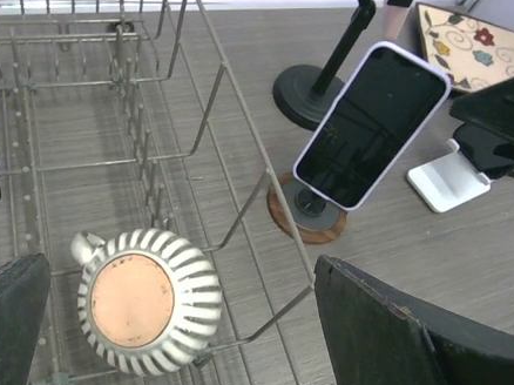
**Going from the bottom of the image toward the top, which do you get to later: the black phone near x=394, y=90 or the pink-cased phone near x=394, y=15?**
The pink-cased phone.

**If a printer prints this photo starting from its bottom edge, which of the pink-cased phone near x=394, y=15 or the black phone near x=394, y=90 gets printed first?**
The black phone.

